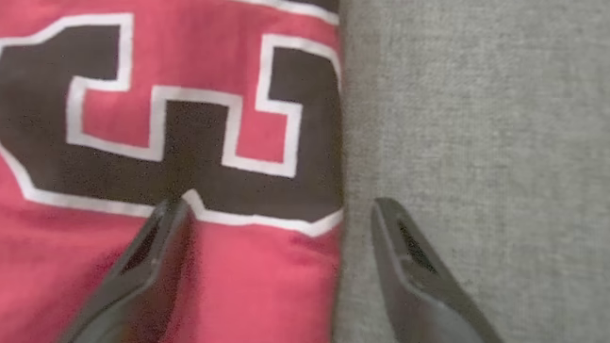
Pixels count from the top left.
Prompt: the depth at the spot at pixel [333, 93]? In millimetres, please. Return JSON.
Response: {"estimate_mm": 130}

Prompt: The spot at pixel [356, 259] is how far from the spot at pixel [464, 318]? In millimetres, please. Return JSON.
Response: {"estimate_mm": 47}

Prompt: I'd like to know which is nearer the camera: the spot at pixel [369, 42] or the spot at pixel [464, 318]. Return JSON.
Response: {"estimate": "spot at pixel [464, 318]"}

